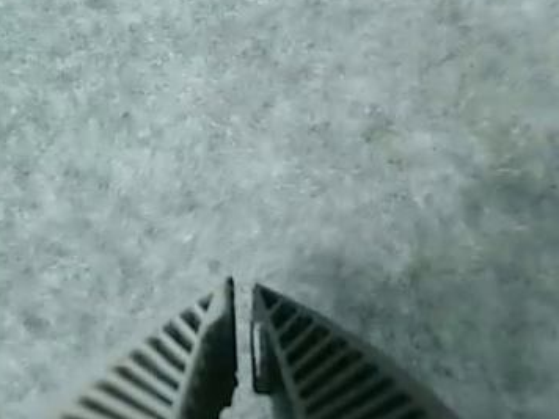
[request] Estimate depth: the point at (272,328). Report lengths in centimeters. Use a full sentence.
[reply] The point at (272,328) lies at roughly 11.6 centimeters from the camera.
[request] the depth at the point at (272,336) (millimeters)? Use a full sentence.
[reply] Measured from the camera, the point at (272,336) is 113 millimeters away.
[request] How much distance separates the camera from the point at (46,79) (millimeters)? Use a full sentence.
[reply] In camera coordinates, the point at (46,79) has a depth of 194 millimeters.
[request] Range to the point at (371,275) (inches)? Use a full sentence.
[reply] The point at (371,275) has a depth from the camera of 6.8 inches.
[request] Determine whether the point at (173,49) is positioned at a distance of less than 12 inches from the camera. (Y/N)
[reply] Y
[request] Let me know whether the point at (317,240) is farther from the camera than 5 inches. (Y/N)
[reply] Y
